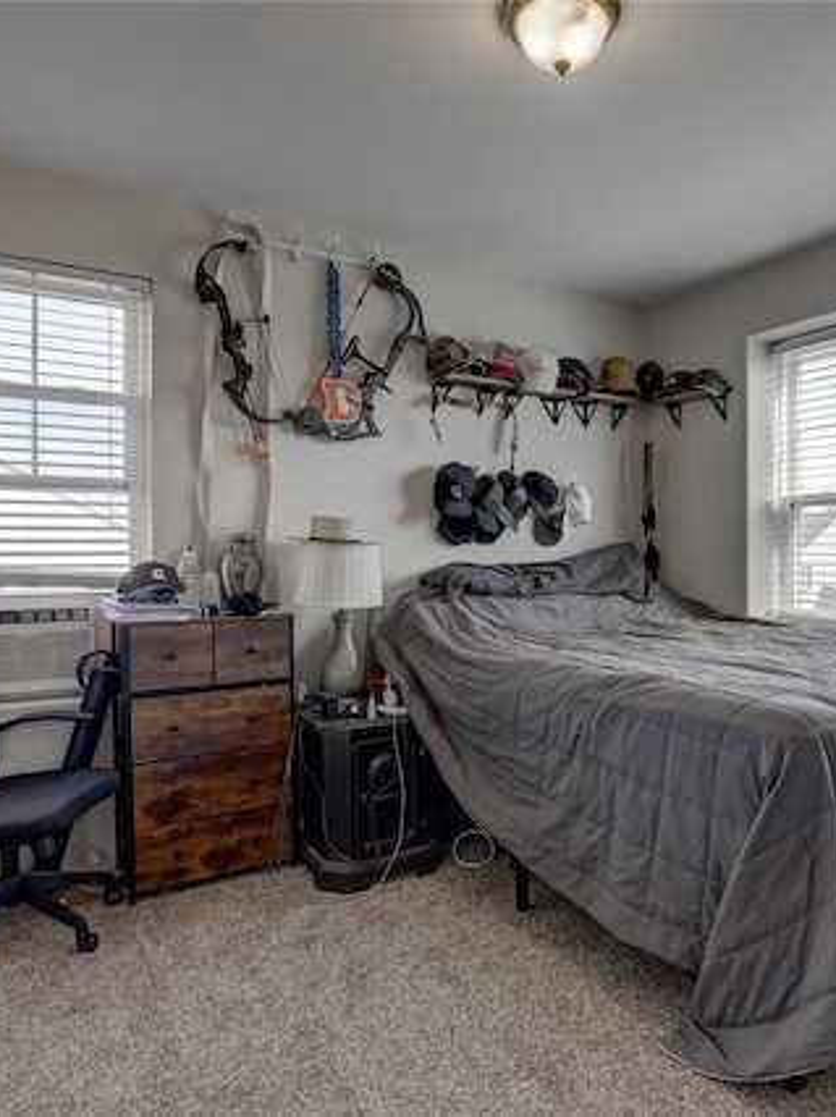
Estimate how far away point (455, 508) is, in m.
3.498
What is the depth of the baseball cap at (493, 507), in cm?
359.2
